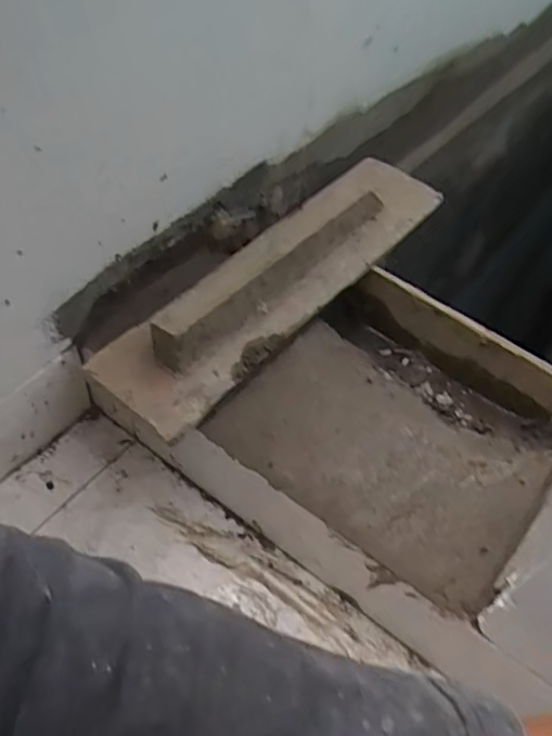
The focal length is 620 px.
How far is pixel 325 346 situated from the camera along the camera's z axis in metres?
0.59

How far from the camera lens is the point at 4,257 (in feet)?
1.43

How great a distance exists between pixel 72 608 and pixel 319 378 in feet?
1.21

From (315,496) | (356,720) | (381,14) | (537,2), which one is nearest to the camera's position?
(356,720)

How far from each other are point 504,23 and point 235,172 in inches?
27.35

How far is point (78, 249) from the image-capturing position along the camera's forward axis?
489mm

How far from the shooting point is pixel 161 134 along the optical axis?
0.46 metres

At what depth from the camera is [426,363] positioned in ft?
2.23

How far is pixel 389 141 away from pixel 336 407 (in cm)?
50.7

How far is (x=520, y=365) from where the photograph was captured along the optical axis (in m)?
0.60

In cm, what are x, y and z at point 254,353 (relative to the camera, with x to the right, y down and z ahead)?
(-1.9, -1.3, 54.2)

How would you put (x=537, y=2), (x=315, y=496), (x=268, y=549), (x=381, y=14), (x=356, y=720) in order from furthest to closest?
(x=537, y=2)
(x=381, y=14)
(x=268, y=549)
(x=315, y=496)
(x=356, y=720)

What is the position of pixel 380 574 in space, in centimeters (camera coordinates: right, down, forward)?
(7.9, 15.8, 47.1)

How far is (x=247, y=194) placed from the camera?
66.0 cm

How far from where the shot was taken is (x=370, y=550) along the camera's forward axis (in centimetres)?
46.4

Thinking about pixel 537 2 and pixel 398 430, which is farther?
pixel 537 2

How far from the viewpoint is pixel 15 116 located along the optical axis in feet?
1.08

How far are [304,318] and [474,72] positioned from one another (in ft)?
2.23

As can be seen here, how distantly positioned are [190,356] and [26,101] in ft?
0.79

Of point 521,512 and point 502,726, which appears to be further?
point 521,512

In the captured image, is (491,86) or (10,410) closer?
(10,410)

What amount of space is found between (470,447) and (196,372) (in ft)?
0.80

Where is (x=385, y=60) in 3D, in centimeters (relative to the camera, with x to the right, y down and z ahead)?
(13.1, -36.8, 75.2)
